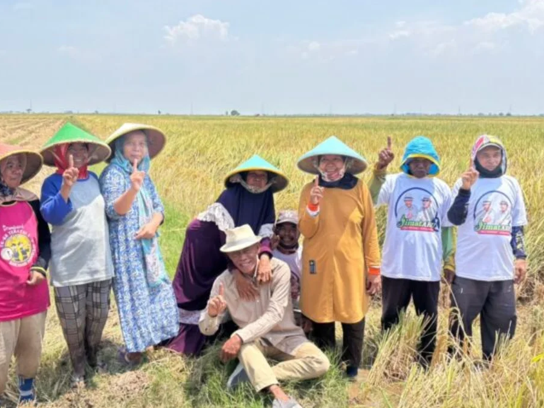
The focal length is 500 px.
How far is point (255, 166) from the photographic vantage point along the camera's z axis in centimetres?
321

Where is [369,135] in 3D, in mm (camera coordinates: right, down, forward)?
(3508, -2481, 17960)

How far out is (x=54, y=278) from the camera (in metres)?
2.86

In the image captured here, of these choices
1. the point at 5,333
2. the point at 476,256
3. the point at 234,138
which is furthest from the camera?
the point at 234,138

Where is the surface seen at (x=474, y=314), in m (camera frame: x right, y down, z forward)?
(1.26, 0.69, 3.13)

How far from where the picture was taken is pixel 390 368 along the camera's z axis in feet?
10.5

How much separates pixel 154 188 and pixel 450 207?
1946 mm

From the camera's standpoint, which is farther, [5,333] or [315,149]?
[315,149]

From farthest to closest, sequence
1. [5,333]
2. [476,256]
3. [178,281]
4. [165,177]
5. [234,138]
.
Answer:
1. [234,138]
2. [165,177]
3. [178,281]
4. [476,256]
5. [5,333]

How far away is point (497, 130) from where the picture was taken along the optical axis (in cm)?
2450

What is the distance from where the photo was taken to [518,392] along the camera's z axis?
7.22 ft

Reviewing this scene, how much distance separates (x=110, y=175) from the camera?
121 inches

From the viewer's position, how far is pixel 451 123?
43435mm

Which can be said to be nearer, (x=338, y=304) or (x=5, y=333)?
(x=5, y=333)

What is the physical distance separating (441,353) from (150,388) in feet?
5.81

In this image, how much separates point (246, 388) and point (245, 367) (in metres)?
0.13

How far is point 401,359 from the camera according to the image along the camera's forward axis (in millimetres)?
3218

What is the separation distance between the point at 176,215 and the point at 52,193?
442cm

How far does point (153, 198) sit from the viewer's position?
132 inches

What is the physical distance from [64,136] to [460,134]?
1777cm

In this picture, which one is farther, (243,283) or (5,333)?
(243,283)

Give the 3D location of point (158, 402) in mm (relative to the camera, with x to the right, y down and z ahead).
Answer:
(-685, 1194, 2951)

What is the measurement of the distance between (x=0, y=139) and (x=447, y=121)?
151ft
